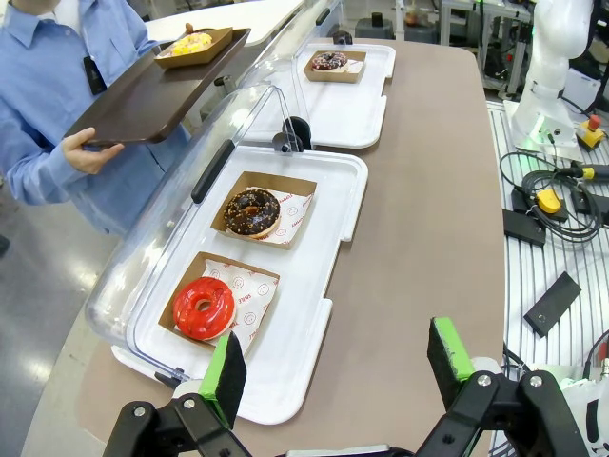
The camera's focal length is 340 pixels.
If the photo were read like a map with north at the top, which of the chocolate donut at (252, 211) or the red-glazed donut at (206, 324) would be further north? the chocolate donut
If you pan a magnifier upward starting at the photo's bottom edge, which of the chocolate donut at (252, 211) or the red-glazed donut at (206, 324) does it pass over first? the red-glazed donut
